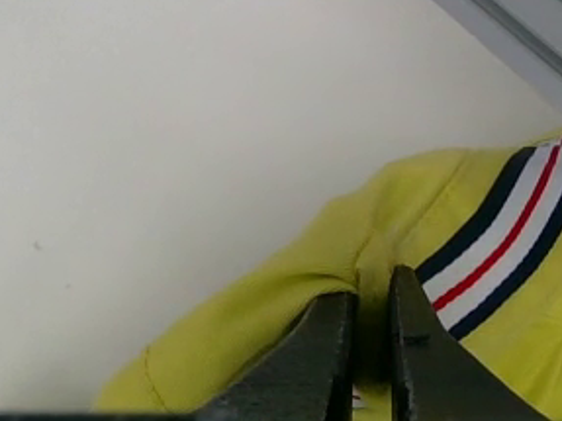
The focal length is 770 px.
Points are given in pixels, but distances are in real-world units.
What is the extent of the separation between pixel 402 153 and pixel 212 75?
0.368 feet

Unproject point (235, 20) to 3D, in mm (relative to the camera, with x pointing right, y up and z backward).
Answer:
(-23, 102, -415)

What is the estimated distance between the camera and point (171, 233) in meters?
0.410

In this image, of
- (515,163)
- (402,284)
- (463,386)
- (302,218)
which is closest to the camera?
(463,386)

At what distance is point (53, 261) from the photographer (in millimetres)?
430

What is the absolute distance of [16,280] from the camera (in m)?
0.435

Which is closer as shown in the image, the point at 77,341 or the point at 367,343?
the point at 367,343

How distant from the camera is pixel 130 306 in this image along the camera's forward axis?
0.413 m

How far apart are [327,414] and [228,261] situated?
1.032ft

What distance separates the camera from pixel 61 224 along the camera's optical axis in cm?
43.1

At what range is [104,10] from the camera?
440 mm

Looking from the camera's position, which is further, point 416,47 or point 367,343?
point 416,47

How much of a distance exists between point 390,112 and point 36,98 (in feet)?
0.659

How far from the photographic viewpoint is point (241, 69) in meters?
0.410

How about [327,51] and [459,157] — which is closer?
[459,157]

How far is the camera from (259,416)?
0.263ft

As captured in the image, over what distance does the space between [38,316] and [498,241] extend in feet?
0.812

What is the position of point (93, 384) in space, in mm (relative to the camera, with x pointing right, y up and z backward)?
(-95, -90, -413)

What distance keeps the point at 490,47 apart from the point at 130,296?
8.92 inches

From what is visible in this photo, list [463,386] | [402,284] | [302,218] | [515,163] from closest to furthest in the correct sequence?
[463,386] → [402,284] → [515,163] → [302,218]

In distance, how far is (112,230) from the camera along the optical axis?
0.421 metres

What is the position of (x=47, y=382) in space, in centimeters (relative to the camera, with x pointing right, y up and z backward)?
(-12.0, -9.0, -42.1)

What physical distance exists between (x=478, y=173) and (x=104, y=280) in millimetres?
205
